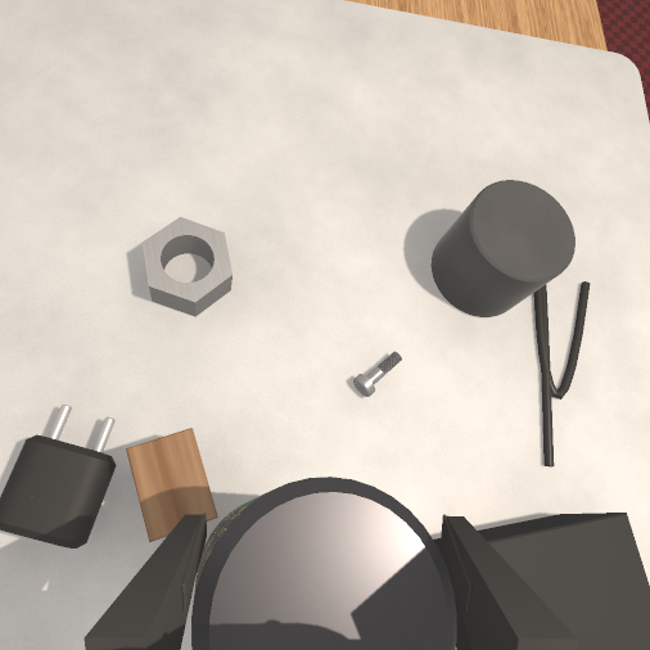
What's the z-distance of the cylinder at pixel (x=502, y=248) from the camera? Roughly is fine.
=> 27 cm.
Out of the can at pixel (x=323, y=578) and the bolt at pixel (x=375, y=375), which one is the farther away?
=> My answer is the bolt.
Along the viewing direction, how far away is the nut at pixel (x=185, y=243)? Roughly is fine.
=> Roughly 28 cm.
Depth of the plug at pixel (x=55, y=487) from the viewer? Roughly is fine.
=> The depth is 23 cm.
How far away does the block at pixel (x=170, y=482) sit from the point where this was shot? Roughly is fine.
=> Depth: 22 cm.
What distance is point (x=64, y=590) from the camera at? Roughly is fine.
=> Point (x=64, y=590) sits about 24 cm away.
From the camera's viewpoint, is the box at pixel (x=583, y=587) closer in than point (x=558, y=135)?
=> Yes.
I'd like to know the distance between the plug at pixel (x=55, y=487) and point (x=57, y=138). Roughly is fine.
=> Roughly 18 cm.
